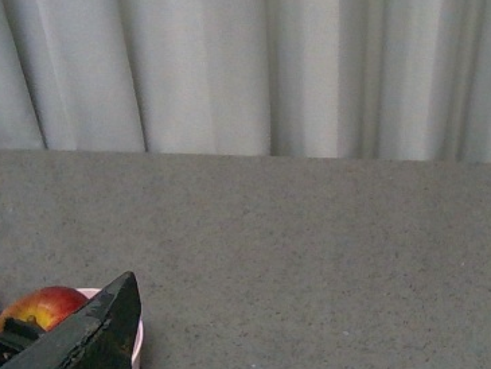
What tool-frame translation puts the tip on the apple @ 49,306? Say it as you would aloud. Answer: Left eighteen centimetres, down nineteen centimetres and forward nineteen centimetres.
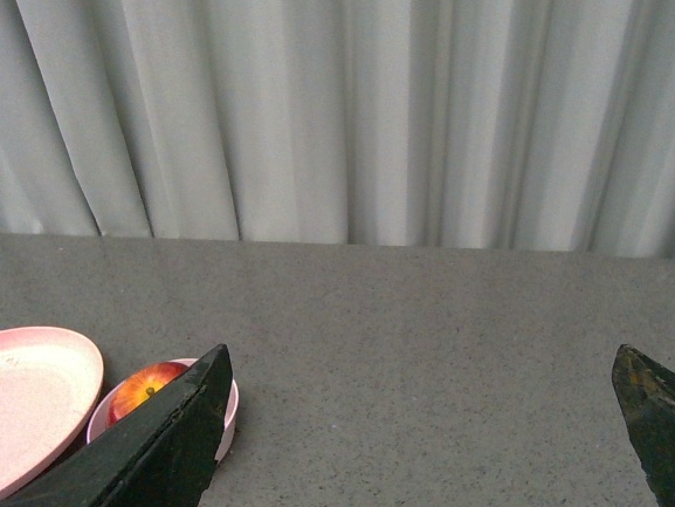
What tool-frame translation puts the tip on the bowl @ 97,416? Say it as you would aloud. Answer: Left twenty-five centimetres, down twenty-five centimetres and forward twenty centimetres.
